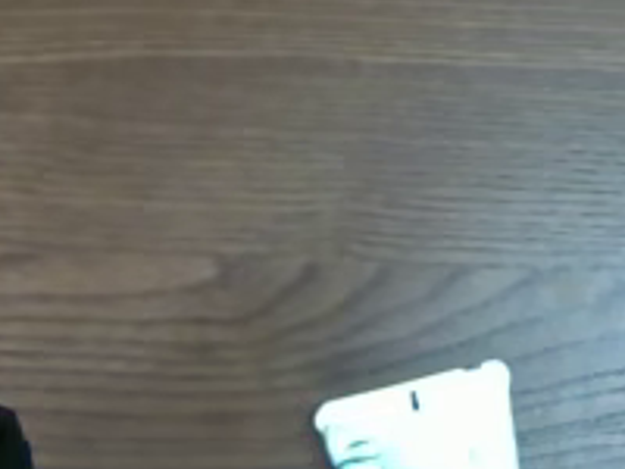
Q: How far from the camera would you say the spot at (154, 101) is?
A: 45.9 cm
Q: What's the distance from my viewpoint to the spot at (229, 1)?
A: 46.4 cm
Q: Range to the spot at (239, 301)?
A: 44.0 cm
